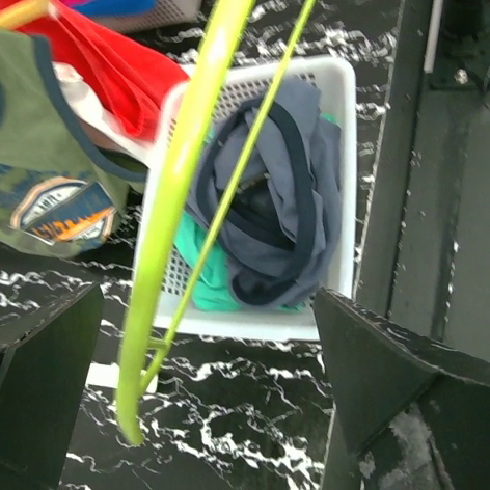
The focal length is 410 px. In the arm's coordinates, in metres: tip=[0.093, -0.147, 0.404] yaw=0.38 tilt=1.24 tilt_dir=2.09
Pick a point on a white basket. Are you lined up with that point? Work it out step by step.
White basket: pixel (331, 74)
Where the gripper would land if lowered vertically: (207, 297)
Offset right in the image: about 0.040 m
Offset up in the image: about 0.336 m
Image right, in the arm's axes = (cos(yaw), sin(yaw)) = (cos(0.38), sin(0.38)) = (0.929, 0.371)
Image up, in the arm's axes = (-sin(yaw), cos(yaw)) = (-0.371, 0.929)
Move = offset right * image right + offset up * image up = 0.040 * (0.929, 0.371) + 0.336 * (-0.371, 0.929) = (-0.087, 0.327) m
Goal = tip + move = (0.093, -0.147) + (-0.087, 0.327) = (0.006, 0.180) m
Length of the move = sqrt((-0.087)^2 + 0.327^2) = 0.338 m
Lined up (within 0.02 m)? 0.338 >= 0.02, so no
